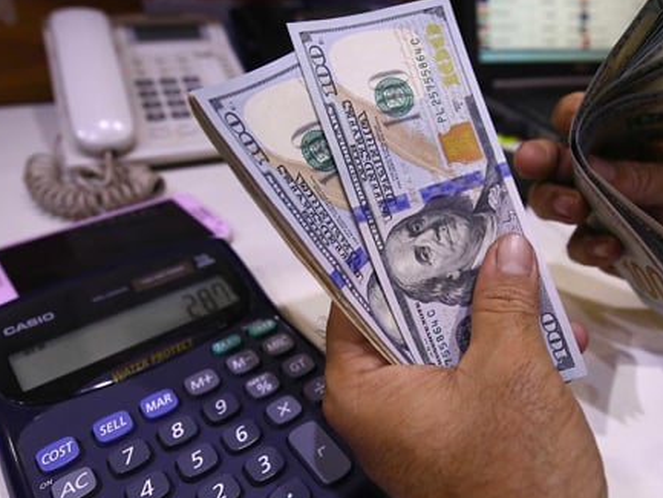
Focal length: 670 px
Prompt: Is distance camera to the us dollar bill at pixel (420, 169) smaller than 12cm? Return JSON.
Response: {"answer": false}

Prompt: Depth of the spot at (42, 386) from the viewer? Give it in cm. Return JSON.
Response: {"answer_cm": 22.1}

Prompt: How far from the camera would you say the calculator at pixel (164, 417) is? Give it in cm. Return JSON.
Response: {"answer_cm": 21.7}

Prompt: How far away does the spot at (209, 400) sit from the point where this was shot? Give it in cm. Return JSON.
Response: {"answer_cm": 22.3}

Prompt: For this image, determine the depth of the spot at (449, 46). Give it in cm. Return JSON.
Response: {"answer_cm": 24.7}

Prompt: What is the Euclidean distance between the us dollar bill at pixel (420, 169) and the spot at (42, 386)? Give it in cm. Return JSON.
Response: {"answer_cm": 14.7}

